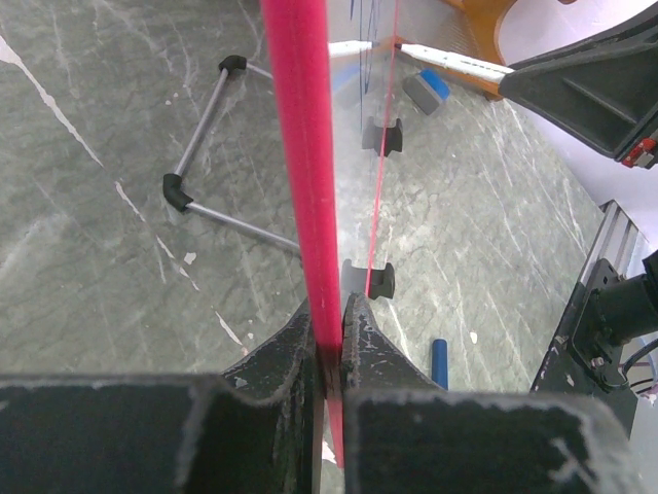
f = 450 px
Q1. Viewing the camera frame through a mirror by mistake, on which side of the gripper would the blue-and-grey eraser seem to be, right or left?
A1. Left

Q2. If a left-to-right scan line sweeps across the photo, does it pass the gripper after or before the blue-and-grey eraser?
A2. Before

